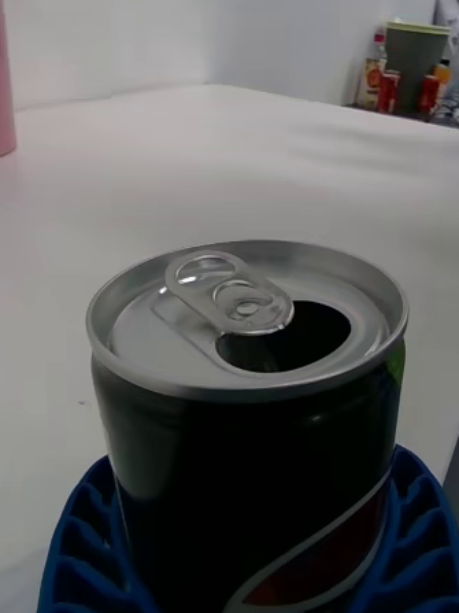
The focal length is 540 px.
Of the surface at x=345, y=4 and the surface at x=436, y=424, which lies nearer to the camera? the surface at x=436, y=424
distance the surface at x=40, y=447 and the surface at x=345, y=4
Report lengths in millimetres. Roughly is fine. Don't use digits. one thousand four hundred fifty-five millimetres
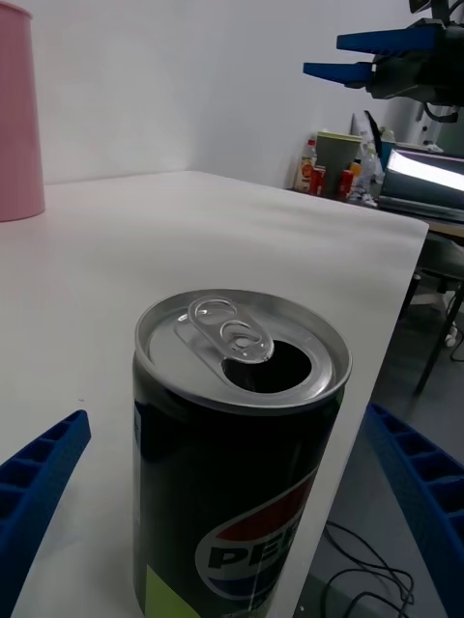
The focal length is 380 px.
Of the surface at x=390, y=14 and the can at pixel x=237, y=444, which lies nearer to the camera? the can at pixel x=237, y=444
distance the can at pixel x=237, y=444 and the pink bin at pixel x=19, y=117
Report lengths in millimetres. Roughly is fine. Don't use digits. five hundred eight millimetres
